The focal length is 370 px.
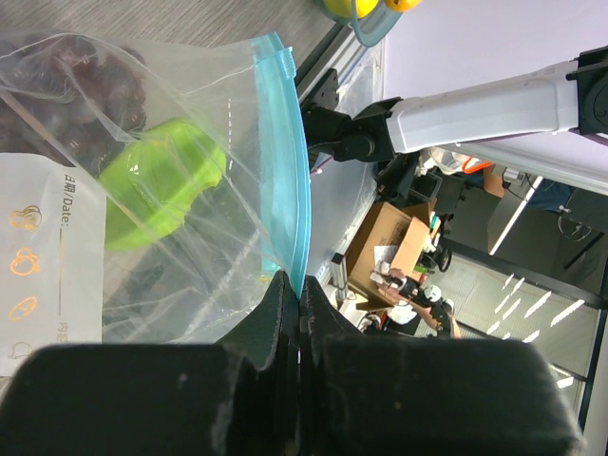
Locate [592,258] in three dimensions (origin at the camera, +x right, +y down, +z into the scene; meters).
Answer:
(2.584, 0.258, 3.315)

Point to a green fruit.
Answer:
(157,185)

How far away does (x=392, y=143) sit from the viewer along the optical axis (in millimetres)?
471

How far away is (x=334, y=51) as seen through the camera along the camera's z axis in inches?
22.29

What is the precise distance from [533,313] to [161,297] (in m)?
3.942

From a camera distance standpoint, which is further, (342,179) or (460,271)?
(460,271)

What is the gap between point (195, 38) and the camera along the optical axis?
0.328m

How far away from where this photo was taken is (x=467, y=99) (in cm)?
39.9

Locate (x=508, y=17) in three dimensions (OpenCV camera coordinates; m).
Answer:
(0.331, -0.346, 0.599)

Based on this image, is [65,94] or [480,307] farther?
[480,307]

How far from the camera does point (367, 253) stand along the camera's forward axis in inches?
53.33

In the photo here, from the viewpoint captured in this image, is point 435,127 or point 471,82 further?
point 471,82

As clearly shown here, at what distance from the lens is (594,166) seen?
0.690m

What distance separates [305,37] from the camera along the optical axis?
48.4cm

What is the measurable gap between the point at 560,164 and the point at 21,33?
2.725ft

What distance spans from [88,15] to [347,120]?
33.5 centimetres

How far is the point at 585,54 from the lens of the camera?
36.1cm

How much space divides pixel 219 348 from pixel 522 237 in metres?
4.159
